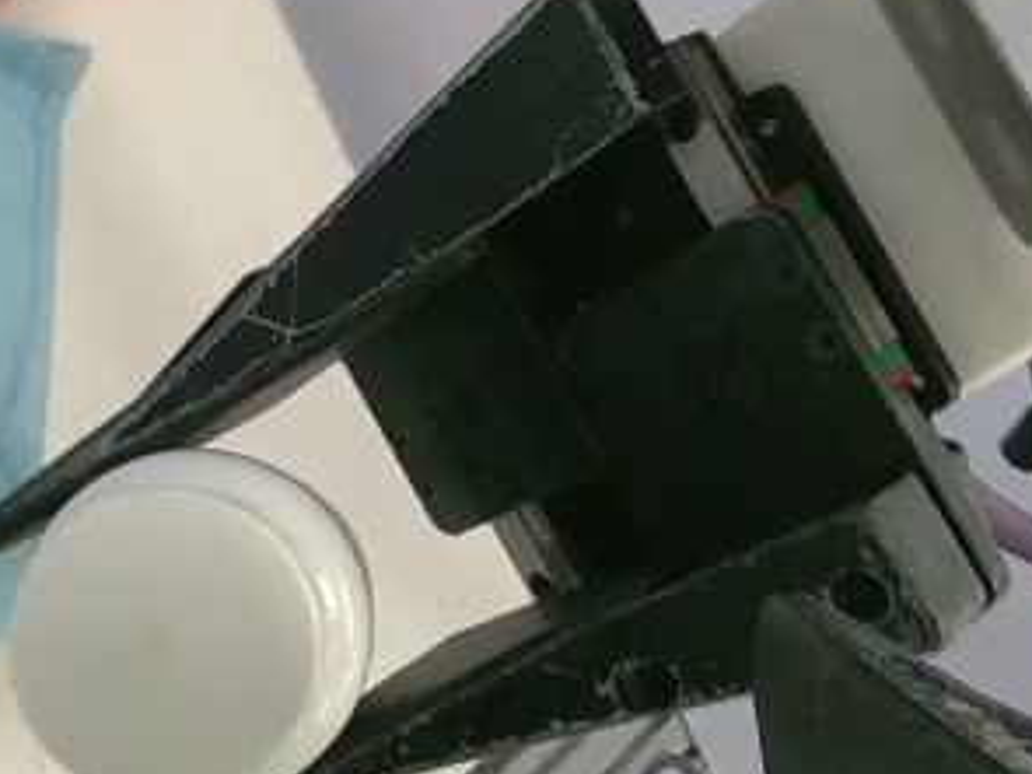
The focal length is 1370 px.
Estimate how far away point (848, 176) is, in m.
0.18
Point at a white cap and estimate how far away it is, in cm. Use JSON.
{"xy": [194, 597], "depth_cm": 17.1}
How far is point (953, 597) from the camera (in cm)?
17.0
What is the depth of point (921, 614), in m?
0.17
